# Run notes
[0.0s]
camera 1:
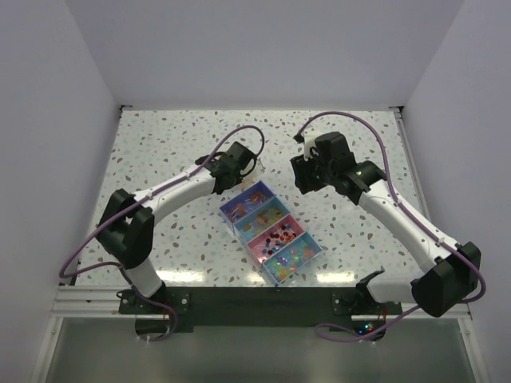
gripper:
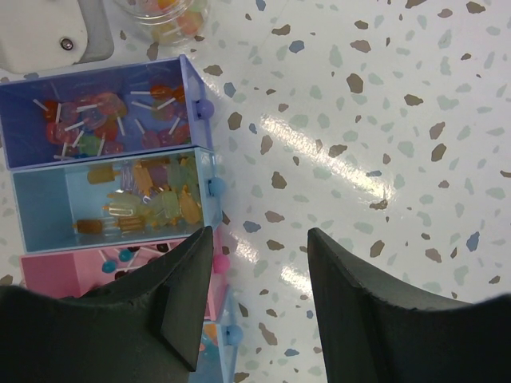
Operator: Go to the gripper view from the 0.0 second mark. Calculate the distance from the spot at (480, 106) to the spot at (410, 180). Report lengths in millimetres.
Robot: 103
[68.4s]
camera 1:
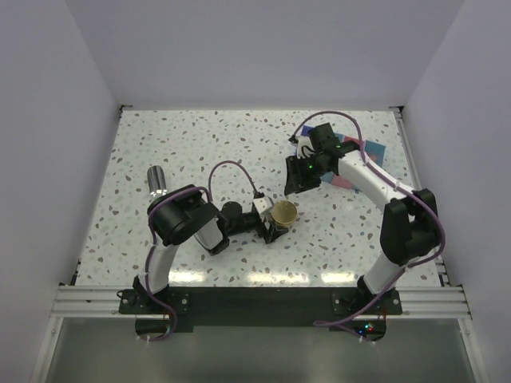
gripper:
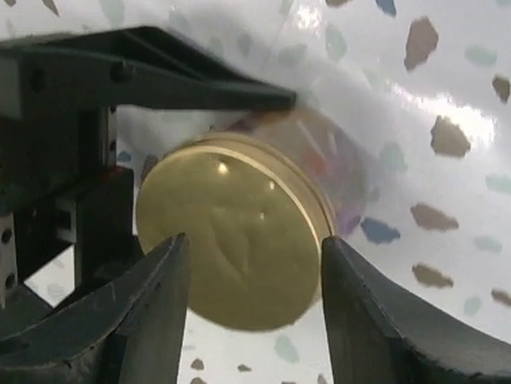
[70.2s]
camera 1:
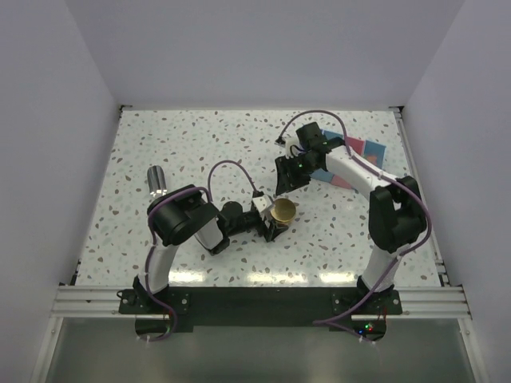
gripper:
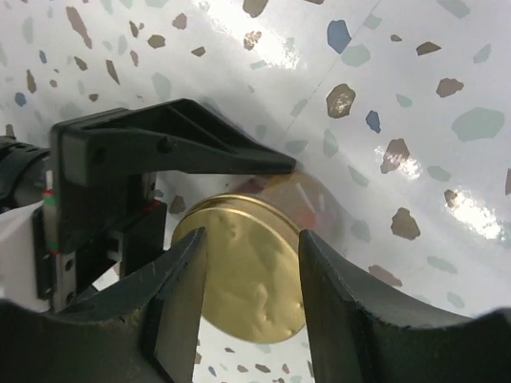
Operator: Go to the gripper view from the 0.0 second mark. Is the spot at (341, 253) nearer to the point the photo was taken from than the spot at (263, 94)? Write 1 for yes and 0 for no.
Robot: 1
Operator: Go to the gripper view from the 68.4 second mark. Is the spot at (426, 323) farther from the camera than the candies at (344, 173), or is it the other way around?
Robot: candies at (344, 173)
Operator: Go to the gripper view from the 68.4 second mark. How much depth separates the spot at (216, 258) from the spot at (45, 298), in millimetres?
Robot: 194
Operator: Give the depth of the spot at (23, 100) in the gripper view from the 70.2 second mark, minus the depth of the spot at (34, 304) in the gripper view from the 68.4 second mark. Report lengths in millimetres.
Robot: -86
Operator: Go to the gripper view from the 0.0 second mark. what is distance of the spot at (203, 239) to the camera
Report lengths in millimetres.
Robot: 127
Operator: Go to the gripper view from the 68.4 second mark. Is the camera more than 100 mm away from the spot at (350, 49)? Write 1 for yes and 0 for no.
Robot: 1
